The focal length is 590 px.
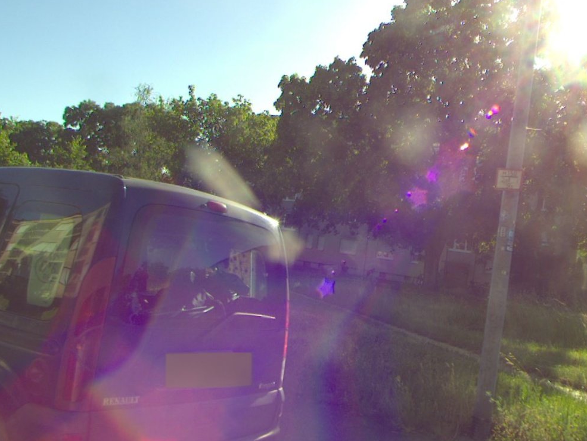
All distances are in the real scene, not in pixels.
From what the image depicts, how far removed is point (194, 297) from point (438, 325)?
34.8 ft

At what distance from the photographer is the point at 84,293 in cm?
270

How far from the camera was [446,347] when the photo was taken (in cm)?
1024

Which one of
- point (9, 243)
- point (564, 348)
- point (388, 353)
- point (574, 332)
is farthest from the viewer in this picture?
point (574, 332)

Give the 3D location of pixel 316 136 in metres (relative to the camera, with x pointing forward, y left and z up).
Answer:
(26.09, -1.04, 3.51)

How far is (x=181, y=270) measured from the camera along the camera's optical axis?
3038 millimetres

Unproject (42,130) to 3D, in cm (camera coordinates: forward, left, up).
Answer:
(6872, 2741, 935)

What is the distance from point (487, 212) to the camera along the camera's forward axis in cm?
2487

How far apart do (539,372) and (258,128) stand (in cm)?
3687

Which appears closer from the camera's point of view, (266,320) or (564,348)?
(266,320)

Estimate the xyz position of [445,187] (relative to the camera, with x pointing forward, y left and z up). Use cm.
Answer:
(2394, -631, 130)

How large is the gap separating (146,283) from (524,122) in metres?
3.87

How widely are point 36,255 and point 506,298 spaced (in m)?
3.86

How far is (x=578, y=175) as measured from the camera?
23226mm

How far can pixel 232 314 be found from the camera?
11.1 ft

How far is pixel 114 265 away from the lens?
2.76m

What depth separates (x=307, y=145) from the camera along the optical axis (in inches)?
1068

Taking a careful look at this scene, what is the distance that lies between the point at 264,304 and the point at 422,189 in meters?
24.8

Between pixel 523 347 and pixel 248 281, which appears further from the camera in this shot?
pixel 523 347

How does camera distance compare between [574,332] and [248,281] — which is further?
[574,332]

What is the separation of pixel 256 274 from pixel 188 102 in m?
41.4

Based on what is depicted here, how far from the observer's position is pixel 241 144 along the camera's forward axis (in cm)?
4418

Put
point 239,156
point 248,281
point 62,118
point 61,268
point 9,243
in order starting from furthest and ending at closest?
point 62,118 → point 239,156 → point 248,281 → point 9,243 → point 61,268
